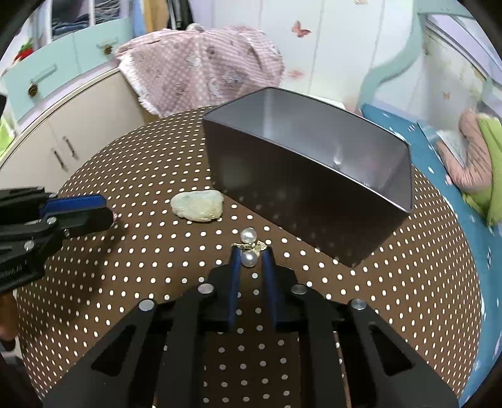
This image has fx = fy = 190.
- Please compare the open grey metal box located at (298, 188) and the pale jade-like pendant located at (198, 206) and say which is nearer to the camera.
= open grey metal box
